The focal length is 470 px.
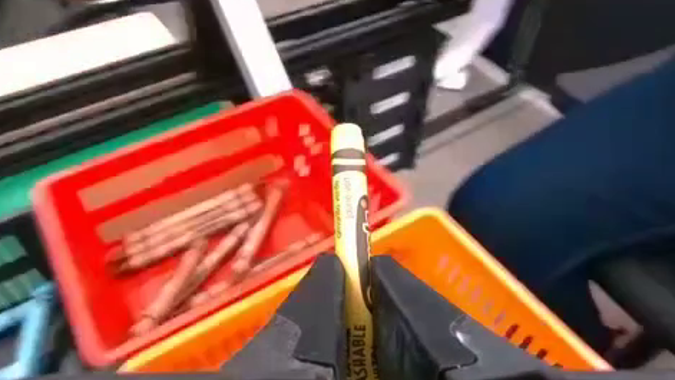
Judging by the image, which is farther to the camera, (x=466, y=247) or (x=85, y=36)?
(x=85, y=36)

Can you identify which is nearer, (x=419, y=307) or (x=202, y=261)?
(x=419, y=307)

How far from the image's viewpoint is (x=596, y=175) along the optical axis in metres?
0.425

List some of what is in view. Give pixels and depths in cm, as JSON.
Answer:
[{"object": "orange basket", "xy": [483, 296], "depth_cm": 21.2}, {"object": "paper-wrapped yellow crayon", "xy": [353, 224], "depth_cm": 10.4}]

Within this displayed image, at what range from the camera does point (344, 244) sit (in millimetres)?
102

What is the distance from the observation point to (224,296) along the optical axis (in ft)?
0.605

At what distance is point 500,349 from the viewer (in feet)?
0.210

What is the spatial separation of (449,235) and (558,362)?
68mm

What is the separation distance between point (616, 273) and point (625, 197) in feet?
0.266

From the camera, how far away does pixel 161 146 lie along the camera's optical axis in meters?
0.245

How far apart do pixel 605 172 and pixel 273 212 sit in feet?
1.031

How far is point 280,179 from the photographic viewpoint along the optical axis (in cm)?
29.6

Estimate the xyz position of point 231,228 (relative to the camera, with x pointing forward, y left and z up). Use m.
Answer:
(0.271, 0.063, -0.023)

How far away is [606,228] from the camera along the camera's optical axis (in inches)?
16.62

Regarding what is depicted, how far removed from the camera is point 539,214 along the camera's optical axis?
432 mm

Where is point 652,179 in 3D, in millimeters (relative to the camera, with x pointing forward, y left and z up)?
(410, -271, 8)

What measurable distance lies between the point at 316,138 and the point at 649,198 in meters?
0.316

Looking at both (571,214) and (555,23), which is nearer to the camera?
(571,214)
